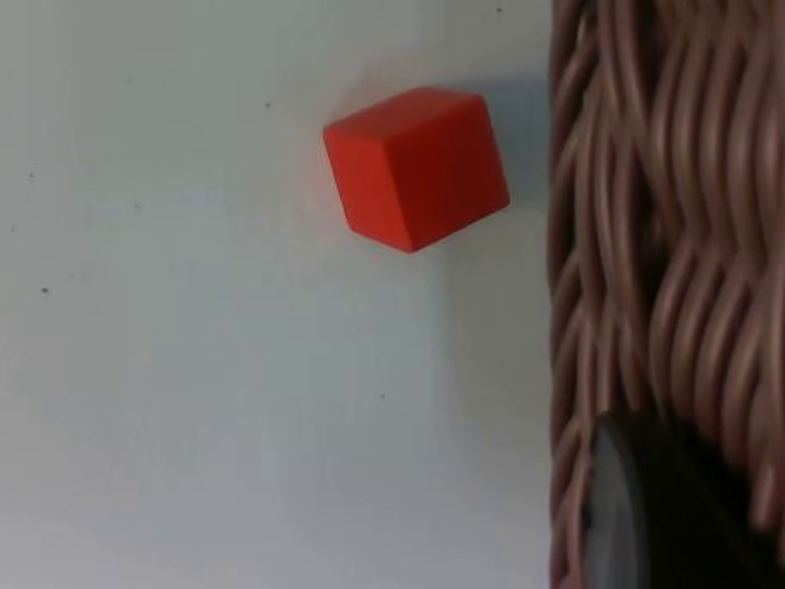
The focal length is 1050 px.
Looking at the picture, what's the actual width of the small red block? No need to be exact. Approximately 4 cm
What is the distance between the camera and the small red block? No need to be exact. Approximately 24 cm
